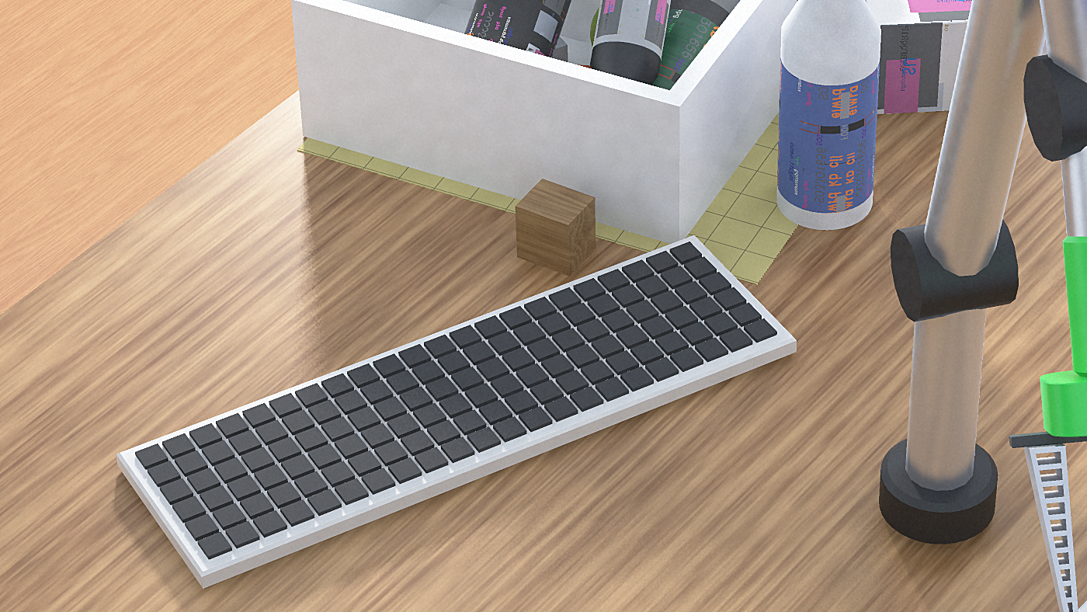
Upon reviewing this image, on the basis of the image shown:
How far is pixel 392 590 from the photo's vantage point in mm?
2054

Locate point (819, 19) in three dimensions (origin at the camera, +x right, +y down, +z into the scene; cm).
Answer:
(18.4, -19.1, 221.7)

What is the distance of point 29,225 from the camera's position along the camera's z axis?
364.6 centimetres

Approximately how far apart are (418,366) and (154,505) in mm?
205

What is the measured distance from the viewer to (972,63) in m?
1.808

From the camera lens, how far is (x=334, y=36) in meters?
2.337

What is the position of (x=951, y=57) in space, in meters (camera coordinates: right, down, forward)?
(0.292, -0.178, 2.385)

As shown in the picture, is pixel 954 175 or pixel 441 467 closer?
pixel 954 175

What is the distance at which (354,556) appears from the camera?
207.8 cm

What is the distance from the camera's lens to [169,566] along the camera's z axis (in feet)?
6.808

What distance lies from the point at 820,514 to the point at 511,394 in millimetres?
220

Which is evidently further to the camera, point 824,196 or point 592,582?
point 824,196

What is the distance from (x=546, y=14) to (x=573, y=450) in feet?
1.168

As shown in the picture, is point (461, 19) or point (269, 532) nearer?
point (269, 532)

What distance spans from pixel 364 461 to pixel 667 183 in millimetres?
311

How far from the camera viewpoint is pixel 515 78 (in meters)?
2.281

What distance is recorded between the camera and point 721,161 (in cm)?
233.7
